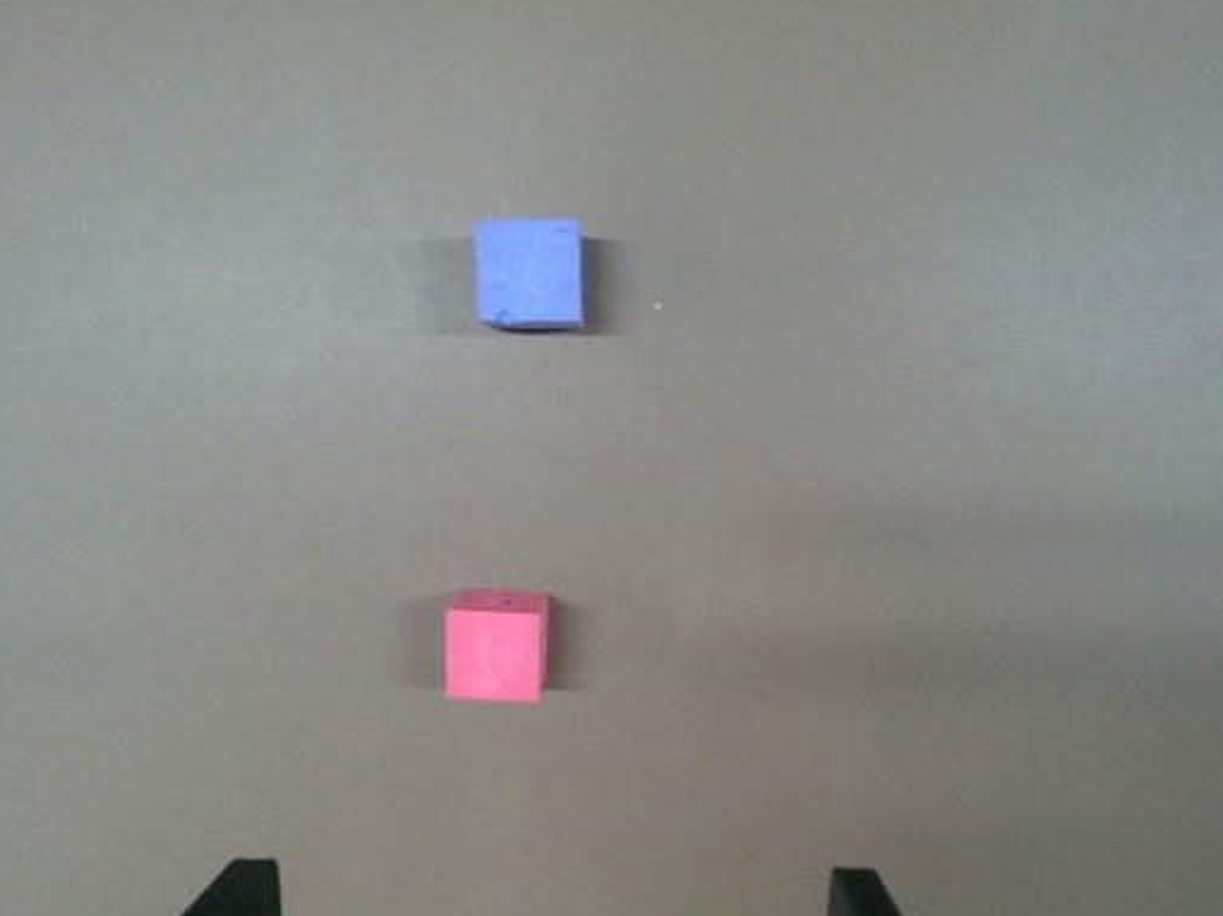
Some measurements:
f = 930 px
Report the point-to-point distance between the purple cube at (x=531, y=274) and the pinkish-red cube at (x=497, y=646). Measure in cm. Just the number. 23.0
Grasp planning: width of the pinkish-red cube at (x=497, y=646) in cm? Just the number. 6.7
